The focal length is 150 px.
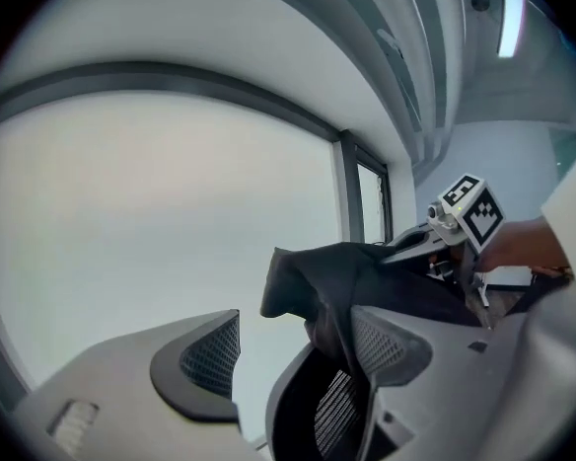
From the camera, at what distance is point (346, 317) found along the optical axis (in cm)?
8.1

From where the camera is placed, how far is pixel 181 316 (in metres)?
0.35

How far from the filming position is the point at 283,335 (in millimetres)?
575

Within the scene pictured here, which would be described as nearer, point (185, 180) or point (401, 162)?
point (185, 180)

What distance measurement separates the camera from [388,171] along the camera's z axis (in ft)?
4.53

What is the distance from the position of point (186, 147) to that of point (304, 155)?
51.7 cm

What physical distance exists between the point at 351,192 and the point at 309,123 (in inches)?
17.31

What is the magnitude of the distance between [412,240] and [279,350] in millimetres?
682

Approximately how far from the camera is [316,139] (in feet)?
2.50

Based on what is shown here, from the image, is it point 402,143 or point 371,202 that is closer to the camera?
point 402,143

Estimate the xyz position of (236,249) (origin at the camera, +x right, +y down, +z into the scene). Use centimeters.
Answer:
(-17.3, 6.2, 48.1)

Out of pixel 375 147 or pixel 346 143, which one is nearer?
pixel 346 143

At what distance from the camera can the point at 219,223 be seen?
448 mm

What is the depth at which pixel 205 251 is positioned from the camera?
41.7cm

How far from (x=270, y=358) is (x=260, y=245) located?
505 millimetres

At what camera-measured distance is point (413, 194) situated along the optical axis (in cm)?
123.0

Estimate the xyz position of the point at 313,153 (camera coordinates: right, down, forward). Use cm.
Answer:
(13.1, -41.1, 74.0)

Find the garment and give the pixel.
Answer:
(322, 281)
